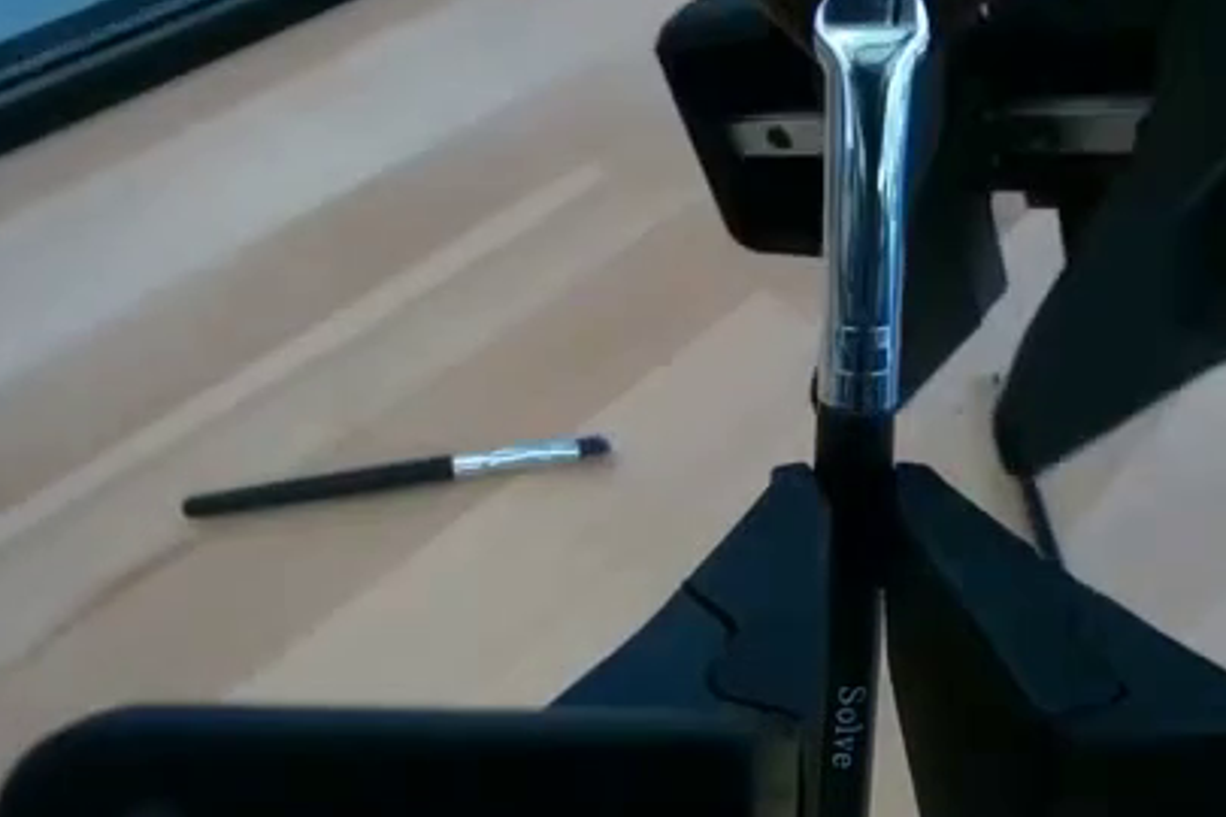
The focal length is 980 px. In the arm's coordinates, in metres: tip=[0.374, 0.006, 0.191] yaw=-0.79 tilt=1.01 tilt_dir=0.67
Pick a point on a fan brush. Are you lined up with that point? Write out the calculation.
Fan brush: pixel (858, 180)
Where the gripper would land if it went straight down: (821, 510)
Error right in the picture: about -0.004 m
Error up in the picture: about 0.016 m
Picture right, in the arm's axes = (cos(yaw), sin(yaw)) = (cos(-0.79), sin(-0.79)) = (0.704, -0.710)
Picture up, in the arm's axes = (-sin(yaw), cos(yaw)) = (0.710, 0.704)
Move = error right * picture right + error up * picture up = -0.004 * (0.704, -0.710) + 0.016 * (0.710, 0.704) = (0.009, 0.014) m
Target = tip + move = (0.374, 0.006) + (0.009, 0.014) = (0.383, 0.020) m
Distance to move = sqrt(0.009^2 + 0.014^2) = 0.017 m
Lined up (within 0.02 m)? 0.017 < 0.02, so yes
